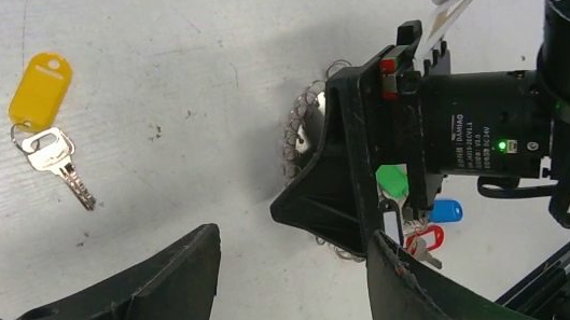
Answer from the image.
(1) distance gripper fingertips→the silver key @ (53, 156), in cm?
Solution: The silver key @ (53, 156) is 17.6 cm away.
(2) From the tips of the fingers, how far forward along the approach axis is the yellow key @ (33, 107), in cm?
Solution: The yellow key @ (33, 107) is 10.3 cm ahead.
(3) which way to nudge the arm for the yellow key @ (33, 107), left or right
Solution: The yellow key @ (33, 107)? left.
